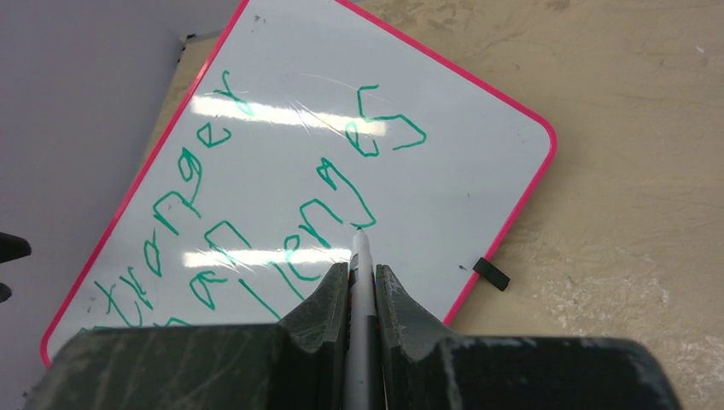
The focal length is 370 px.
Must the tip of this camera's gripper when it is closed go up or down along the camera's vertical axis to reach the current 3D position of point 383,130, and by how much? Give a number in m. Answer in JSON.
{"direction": "up", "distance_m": 0.094}

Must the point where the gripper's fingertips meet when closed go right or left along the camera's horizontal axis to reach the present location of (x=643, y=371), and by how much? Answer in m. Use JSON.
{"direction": "right", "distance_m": 0.026}

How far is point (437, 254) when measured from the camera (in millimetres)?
316

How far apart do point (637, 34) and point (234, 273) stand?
424mm

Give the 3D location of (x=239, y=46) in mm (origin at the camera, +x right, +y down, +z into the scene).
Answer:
(-112, -142, 319)

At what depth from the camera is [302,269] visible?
0.319 metres

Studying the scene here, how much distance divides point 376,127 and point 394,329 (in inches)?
9.94

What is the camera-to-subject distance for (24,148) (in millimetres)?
613

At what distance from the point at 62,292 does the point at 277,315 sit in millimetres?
606

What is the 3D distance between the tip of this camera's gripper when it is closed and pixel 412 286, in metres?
0.178

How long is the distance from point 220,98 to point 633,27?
38.2 cm

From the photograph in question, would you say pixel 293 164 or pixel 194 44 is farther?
pixel 194 44

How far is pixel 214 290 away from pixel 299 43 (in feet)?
0.740

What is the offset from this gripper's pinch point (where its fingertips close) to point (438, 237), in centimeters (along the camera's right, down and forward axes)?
(6.1, -0.2, 16.7)

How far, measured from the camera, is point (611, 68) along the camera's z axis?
1.113 ft

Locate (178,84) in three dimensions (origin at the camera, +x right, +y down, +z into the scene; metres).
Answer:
(-0.380, -0.250, 0.732)

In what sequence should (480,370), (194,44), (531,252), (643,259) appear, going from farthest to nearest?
(194,44) > (531,252) > (643,259) > (480,370)

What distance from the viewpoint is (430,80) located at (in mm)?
312

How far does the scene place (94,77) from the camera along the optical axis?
68.8cm

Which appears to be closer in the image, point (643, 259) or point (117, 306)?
point (643, 259)

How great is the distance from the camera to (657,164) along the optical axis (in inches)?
11.78

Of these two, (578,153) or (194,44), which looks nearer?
(578,153)

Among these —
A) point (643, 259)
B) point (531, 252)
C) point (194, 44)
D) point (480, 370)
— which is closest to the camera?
point (480, 370)

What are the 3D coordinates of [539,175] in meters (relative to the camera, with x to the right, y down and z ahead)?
(0.144, -0.029, 0.312)

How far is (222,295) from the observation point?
0.322m

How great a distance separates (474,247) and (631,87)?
0.201m

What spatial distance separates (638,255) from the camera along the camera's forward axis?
0.943 feet
